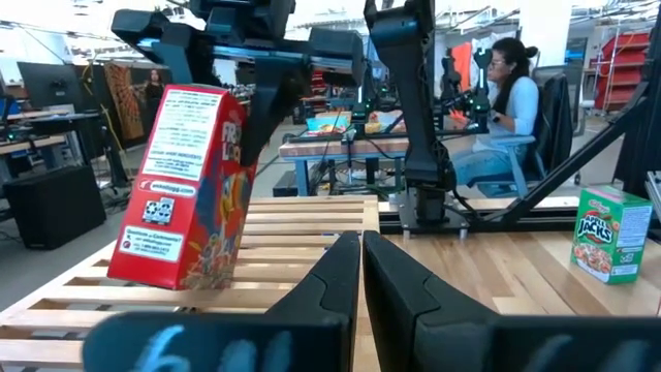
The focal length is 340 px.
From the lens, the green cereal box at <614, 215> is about 44.8 centimetres away.
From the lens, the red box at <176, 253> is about 18.5 centimetres away.
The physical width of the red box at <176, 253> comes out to 7.7 centimetres.
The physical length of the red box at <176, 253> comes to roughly 11.9 centimetres.
